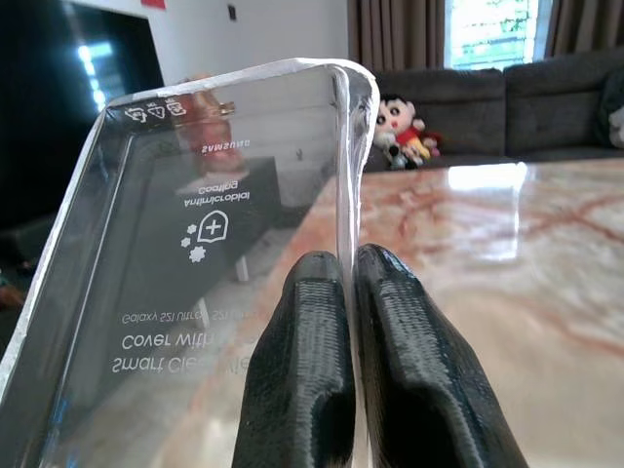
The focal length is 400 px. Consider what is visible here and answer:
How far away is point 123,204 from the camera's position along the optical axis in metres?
0.14

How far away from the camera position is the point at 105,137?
0.484 feet

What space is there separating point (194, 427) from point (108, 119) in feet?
0.38

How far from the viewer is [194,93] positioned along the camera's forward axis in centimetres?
14.2

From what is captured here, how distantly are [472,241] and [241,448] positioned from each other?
1.430ft

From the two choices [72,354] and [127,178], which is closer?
[72,354]

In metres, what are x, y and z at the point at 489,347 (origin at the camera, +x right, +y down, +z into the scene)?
(0.122, 0.082, 0.281)

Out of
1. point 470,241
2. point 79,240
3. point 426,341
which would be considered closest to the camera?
point 426,341

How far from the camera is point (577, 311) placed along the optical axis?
1.013 feet

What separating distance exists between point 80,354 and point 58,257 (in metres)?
0.03

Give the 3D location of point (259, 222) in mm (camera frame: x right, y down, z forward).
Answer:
(-19, -3, 128)

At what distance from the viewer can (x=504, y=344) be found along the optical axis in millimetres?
283

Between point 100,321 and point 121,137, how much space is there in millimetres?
71

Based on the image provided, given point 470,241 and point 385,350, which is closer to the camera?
point 385,350

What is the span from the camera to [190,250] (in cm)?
12.8

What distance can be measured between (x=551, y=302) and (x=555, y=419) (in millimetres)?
127

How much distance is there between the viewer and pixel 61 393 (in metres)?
0.11

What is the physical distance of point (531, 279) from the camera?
36.1 cm

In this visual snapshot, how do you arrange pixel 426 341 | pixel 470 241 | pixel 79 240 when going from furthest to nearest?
pixel 470 241 → pixel 79 240 → pixel 426 341

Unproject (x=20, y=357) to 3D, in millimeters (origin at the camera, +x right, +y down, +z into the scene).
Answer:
(-79, 33, 104)

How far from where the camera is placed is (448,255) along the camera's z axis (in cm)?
42.2

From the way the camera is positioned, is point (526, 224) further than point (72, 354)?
Yes

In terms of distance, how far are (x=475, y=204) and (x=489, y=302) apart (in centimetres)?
26.5
